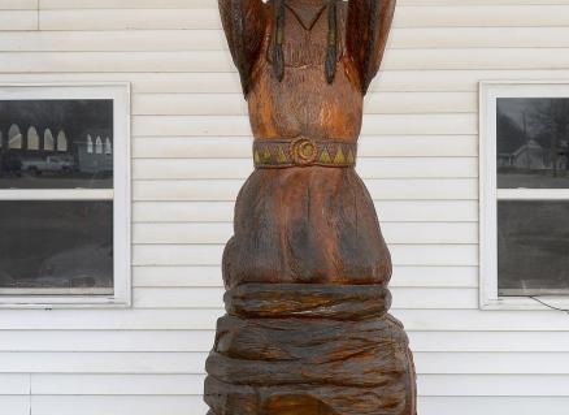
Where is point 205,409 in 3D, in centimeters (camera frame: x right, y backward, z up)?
(-42, -409, -106)

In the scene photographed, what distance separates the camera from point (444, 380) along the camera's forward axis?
4.06 metres

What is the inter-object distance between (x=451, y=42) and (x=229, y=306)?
216 cm

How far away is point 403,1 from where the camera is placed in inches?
155

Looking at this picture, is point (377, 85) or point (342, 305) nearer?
point (342, 305)

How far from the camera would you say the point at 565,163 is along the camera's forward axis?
4.08 meters

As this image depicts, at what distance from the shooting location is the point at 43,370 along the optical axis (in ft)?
13.5

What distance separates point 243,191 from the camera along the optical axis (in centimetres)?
250

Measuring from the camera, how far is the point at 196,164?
4.03m

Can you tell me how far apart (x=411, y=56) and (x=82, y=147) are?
1865 millimetres

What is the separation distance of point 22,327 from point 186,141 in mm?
1332

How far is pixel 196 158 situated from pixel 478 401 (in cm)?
196

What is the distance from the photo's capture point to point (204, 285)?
4.07 m

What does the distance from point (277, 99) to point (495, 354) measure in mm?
2295

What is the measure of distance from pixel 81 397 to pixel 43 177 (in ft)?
3.94

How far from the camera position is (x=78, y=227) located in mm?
4184

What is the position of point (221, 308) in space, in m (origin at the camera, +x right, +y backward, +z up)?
(-0.33, -4.04, -0.53)

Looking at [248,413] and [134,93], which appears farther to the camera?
[134,93]

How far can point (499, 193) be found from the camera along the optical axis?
13.4 feet

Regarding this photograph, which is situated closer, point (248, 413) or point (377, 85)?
point (248, 413)

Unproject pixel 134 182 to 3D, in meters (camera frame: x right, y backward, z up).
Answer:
(-0.81, -4.04, 0.14)
